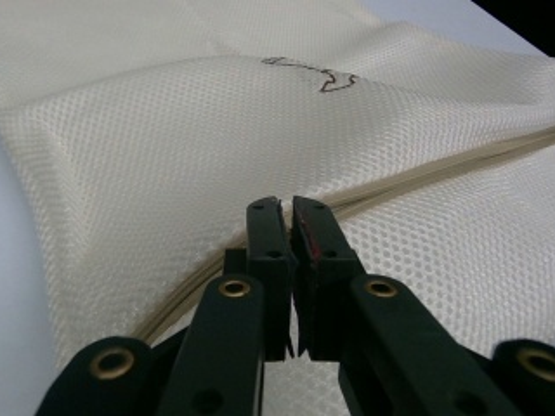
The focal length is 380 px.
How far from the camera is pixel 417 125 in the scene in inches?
7.58

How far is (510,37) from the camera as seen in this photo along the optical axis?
49.2cm

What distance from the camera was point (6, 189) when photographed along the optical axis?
204mm

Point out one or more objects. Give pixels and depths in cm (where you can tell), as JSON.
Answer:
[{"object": "zipper", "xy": [434, 170], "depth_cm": 19.7}, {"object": "small dark emblem", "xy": [314, 73]}]

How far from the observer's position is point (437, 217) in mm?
181

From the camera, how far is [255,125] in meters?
0.21

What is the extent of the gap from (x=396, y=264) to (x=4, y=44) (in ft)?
1.00

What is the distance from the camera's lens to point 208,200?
17.8 cm

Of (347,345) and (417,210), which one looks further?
(417,210)

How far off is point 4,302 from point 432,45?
399 millimetres

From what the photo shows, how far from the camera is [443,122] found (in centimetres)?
20.2

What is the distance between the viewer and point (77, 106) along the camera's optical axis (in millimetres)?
197

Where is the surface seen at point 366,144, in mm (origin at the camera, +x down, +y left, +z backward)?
(-30, -42, -182)

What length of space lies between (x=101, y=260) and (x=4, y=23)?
0.773 feet

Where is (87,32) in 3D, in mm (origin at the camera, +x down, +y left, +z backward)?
(-142, 153, -291)

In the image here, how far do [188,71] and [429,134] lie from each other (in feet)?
0.47

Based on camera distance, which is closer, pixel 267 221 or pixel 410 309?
pixel 410 309
